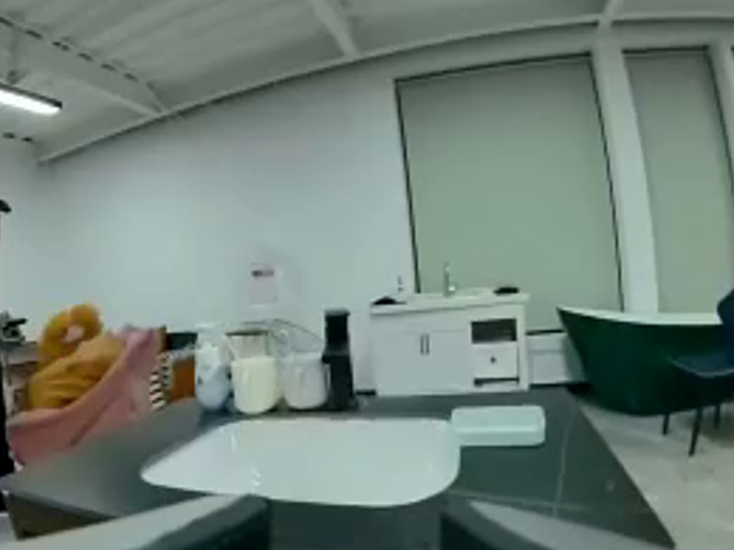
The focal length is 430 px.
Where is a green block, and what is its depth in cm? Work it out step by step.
Pixel: (501, 421)
Endpoints: (450, 425), (546, 425)
Size in the image = 546 − 450 = 96 px
Physical size ≈ 12.7 cm
Depth = focal length × physical size ÷ size in the image = 430 × 12.7 ÷ 96 = 56.9 cm
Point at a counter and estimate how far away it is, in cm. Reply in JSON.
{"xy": [580, 478], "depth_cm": 40.7}
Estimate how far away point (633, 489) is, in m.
0.360
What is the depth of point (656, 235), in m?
2.842
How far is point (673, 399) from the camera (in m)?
2.125
